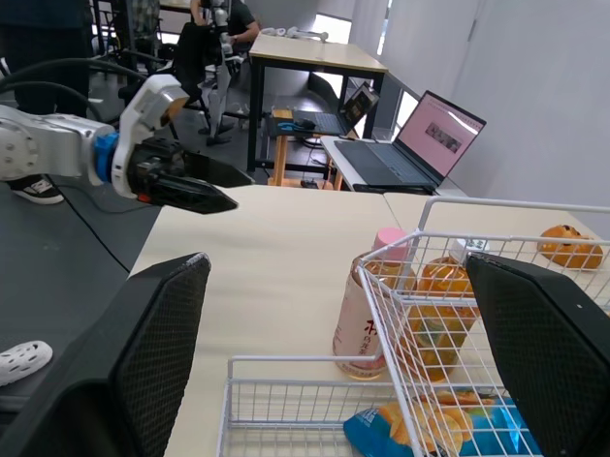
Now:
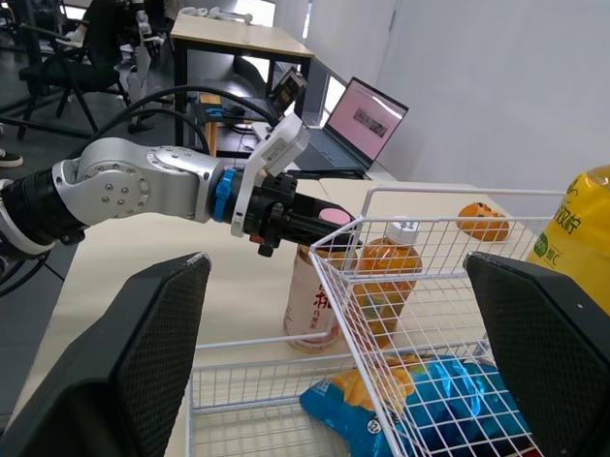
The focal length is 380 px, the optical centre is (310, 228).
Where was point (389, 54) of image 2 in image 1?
[466, 67]
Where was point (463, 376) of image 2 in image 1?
hidden
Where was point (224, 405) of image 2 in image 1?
[263, 422]
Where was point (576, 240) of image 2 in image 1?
out of view
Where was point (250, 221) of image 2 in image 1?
moved
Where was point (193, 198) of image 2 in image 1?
moved
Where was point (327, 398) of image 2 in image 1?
[372, 429]
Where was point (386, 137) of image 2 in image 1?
[460, 152]
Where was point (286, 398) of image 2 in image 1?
[329, 423]
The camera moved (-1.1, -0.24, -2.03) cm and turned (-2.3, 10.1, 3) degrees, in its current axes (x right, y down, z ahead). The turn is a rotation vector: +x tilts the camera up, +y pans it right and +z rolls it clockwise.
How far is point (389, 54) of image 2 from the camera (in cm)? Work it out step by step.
In image 1: (466, 67)
Lens distortion: small
Without the rotation = (466, 67) rotated by (2.3, -10.1, -3) degrees = (386, 52)
Shift in x = 386 - 389 = -3 px, too small to triangulate
Depth by eye ≈ 138.6 cm
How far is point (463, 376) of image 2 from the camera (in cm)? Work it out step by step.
In image 1: hidden, so can't triangulate
Depth by eye ≈ 27.3 cm
